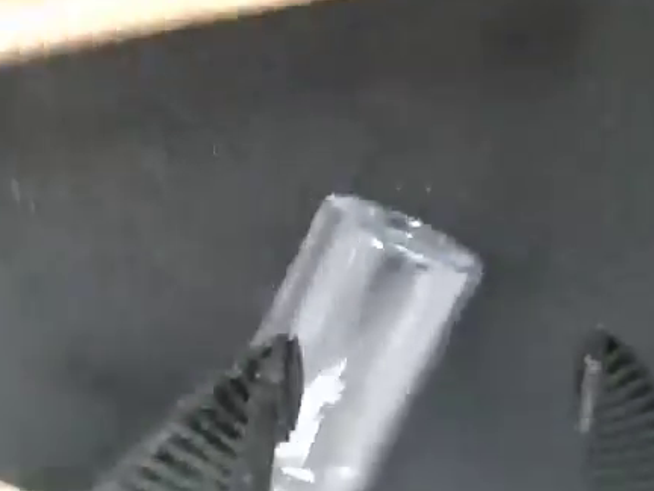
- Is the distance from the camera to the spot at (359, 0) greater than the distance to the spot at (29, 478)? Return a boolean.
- false
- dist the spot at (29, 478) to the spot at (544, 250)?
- approx. 16.2 centimetres
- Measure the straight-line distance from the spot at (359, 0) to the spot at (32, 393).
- approx. 13.8 centimetres
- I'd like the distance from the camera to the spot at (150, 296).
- approx. 19.1 centimetres
